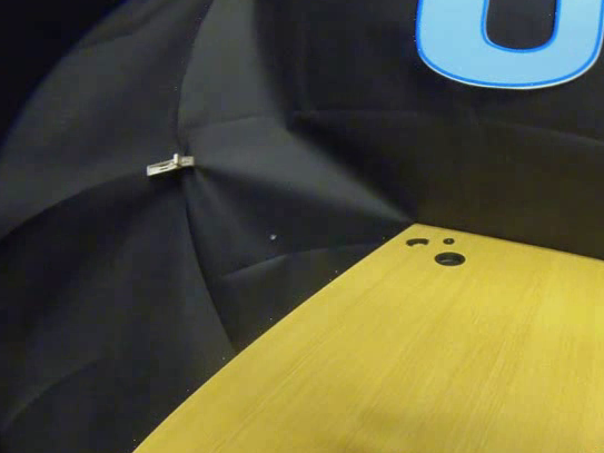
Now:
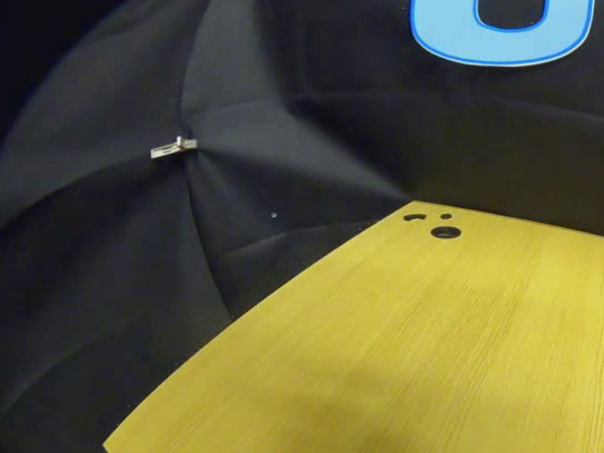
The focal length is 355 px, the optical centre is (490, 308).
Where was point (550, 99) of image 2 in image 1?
[557, 123]
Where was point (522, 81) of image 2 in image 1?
[529, 105]
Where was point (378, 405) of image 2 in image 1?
[397, 443]
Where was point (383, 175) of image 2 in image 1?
[384, 197]
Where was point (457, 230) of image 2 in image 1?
[461, 257]
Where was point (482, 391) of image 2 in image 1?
[499, 426]
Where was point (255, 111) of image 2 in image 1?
[255, 128]
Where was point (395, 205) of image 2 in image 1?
[397, 228]
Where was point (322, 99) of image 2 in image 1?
[323, 118]
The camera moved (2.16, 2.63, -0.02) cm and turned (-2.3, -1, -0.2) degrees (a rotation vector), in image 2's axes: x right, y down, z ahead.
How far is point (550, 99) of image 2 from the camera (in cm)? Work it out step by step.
In image 1: (557, 123)
Lens distortion: too large to triangulate
Estimated depth ≈ 46.2 cm
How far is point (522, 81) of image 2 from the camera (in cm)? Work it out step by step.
In image 1: (529, 105)
Lens distortion: too large to triangulate
Estimated depth ≈ 44.8 cm
